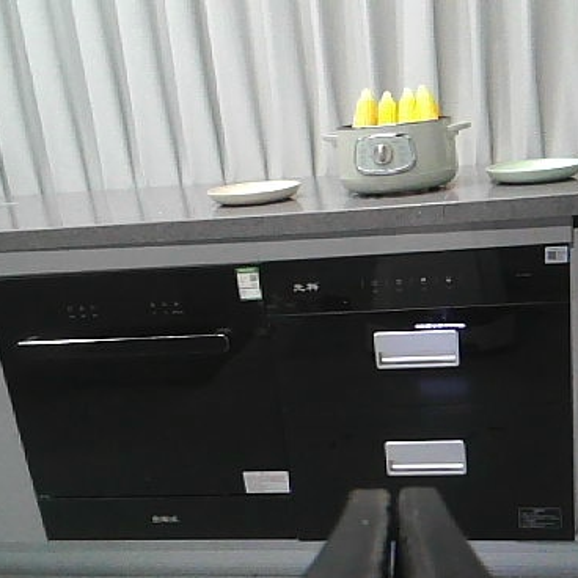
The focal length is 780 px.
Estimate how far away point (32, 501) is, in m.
1.745
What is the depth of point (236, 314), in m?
1.526
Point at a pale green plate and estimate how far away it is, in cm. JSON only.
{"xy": [536, 171], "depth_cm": 147.6}
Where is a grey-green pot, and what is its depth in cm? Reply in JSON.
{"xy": [393, 154], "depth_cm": 146.6}
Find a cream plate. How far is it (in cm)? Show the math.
Location: (252, 192)
Endpoints: (209, 197), (299, 189)
Size in the image = √((299 − 209)² + (197 − 189)²) = 90 px
Actual size ≈ 17.9 cm
Depth = focal length × actual size ÷ size in the image = 780 × 17.9 ÷ 90 = 155.1 cm
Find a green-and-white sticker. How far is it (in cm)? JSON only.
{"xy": [250, 283], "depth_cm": 150.0}
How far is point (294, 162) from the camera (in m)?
2.037
